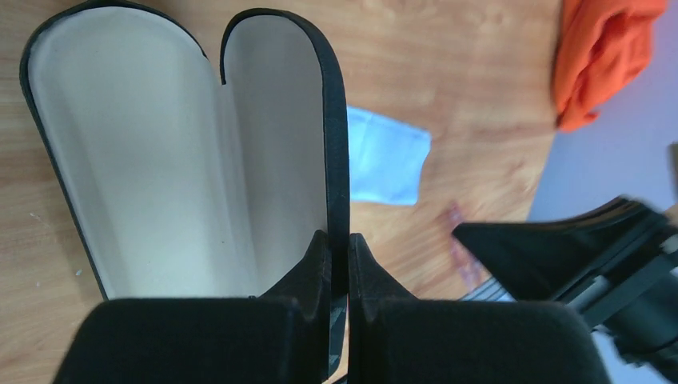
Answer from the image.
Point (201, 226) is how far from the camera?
About 17.9 cm
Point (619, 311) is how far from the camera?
About 21.5 cm
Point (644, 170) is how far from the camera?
About 52.3 cm
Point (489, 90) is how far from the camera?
About 35.9 cm
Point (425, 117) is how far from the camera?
About 30.4 cm
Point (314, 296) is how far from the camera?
About 8.0 cm
